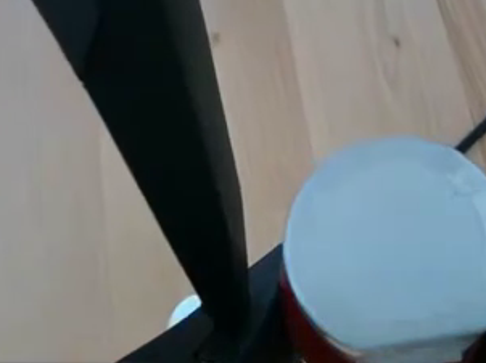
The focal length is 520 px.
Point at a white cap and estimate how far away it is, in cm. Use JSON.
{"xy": [401, 235], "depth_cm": 5.7}
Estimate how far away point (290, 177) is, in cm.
31.4
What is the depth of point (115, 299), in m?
0.320
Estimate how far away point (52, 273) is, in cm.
33.4
